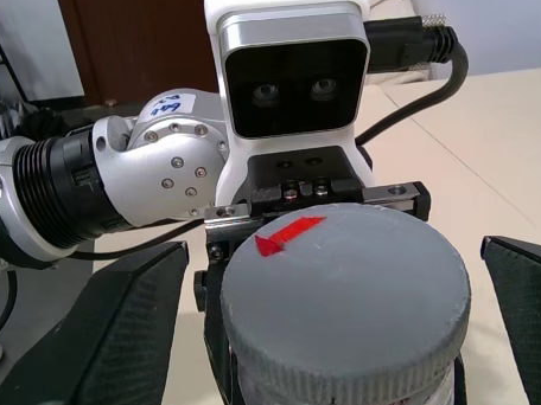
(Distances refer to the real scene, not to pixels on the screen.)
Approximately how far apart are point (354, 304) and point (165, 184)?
0.169m

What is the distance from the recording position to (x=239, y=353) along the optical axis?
0.087 m

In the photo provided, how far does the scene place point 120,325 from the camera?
2.73 inches

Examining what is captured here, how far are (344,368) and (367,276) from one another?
0.069 feet

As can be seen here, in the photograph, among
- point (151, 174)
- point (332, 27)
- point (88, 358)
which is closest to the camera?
point (88, 358)

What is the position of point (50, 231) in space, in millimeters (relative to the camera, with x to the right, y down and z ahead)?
(-112, 15, 247)

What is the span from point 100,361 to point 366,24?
0.420 feet

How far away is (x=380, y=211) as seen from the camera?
107 mm

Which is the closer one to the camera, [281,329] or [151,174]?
[281,329]

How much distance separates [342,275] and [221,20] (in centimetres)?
8.1

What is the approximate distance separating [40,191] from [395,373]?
21.3 centimetres

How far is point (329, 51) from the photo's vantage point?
133 mm

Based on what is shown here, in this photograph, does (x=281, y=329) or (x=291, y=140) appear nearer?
(x=281, y=329)

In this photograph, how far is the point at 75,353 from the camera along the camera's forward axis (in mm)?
63

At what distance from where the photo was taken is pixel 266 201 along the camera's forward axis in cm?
15.3

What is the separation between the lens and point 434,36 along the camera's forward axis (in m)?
0.152

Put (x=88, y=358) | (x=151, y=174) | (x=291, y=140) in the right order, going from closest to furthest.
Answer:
(x=88, y=358) → (x=291, y=140) → (x=151, y=174)

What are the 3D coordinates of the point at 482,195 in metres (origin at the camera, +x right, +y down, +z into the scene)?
(0.229, -0.007, 0.495)

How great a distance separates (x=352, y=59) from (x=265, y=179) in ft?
0.164

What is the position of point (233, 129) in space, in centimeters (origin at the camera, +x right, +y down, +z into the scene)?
(-1.3, -2.5, 16.3)

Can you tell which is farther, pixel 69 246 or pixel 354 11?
pixel 69 246

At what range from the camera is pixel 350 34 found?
13.0cm

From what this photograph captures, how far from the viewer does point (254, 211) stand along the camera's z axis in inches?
6.09
